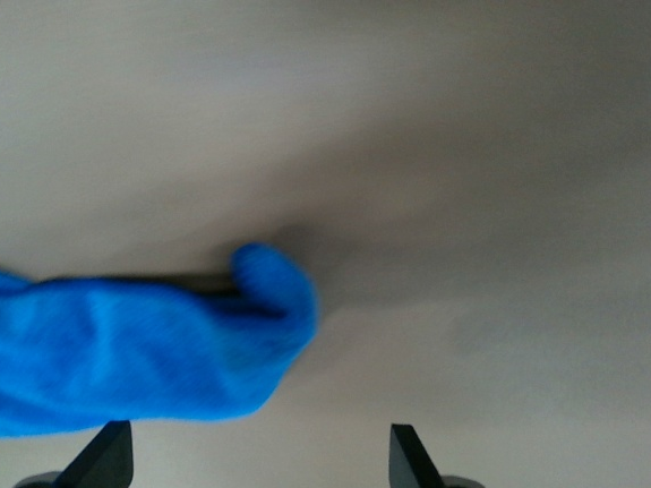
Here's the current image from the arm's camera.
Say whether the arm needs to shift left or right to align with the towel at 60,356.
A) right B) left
B
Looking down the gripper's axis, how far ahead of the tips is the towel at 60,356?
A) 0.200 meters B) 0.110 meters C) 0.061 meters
C
